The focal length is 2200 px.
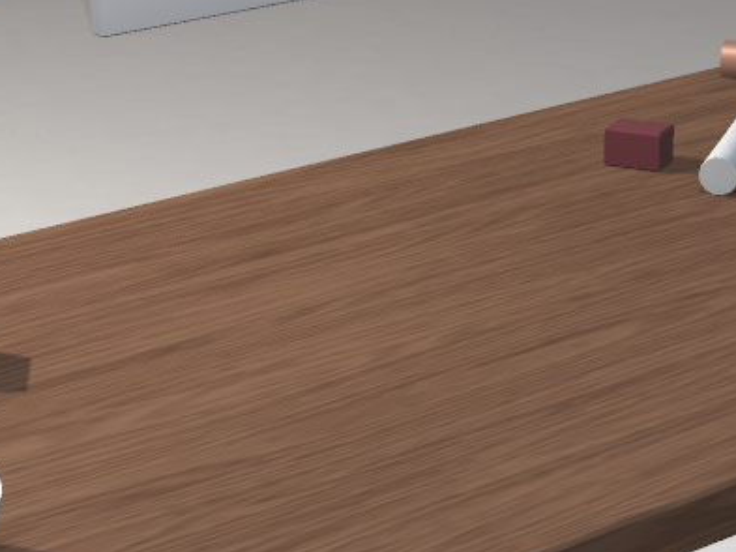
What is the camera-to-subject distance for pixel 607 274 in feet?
4.16

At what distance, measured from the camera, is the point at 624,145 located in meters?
1.44

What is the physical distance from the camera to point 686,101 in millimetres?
1589

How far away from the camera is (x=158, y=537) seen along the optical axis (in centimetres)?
97.1

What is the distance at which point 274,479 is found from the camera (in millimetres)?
1024
